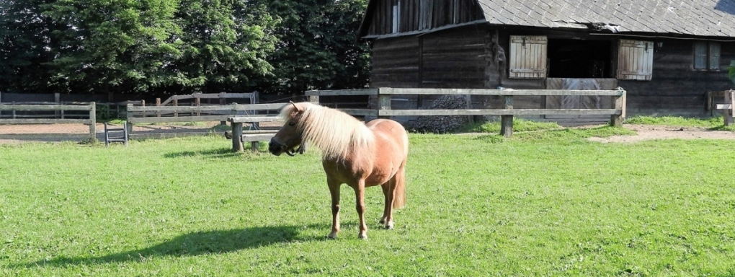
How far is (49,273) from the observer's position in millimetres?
5082

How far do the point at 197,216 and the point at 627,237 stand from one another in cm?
447

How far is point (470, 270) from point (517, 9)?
14.8 meters

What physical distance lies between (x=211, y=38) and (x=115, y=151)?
17.5m

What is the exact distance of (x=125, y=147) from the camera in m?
14.4

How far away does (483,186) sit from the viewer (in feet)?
28.0

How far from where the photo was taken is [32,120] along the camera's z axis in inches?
626

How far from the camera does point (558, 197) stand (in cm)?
771

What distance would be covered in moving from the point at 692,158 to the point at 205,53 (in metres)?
23.6

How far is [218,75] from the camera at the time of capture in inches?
1225

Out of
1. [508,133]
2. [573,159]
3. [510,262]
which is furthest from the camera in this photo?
[508,133]

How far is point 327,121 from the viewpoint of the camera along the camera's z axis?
5625 mm

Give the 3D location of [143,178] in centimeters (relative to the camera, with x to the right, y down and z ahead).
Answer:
(-345, 61, 970)

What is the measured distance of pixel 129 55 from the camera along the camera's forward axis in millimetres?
29047

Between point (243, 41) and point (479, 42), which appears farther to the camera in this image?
point (243, 41)

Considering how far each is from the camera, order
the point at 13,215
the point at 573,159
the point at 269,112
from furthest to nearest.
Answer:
the point at 269,112, the point at 573,159, the point at 13,215

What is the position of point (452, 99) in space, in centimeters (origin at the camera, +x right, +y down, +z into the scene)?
(255, -115, 1883)

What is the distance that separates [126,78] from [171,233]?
24560mm

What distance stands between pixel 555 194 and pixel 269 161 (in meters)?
5.49

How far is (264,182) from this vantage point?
916 centimetres

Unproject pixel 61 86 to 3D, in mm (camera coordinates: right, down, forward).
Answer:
(-15601, -2628, 32188)

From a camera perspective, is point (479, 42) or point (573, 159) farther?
point (479, 42)

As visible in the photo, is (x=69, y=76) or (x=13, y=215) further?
(x=69, y=76)
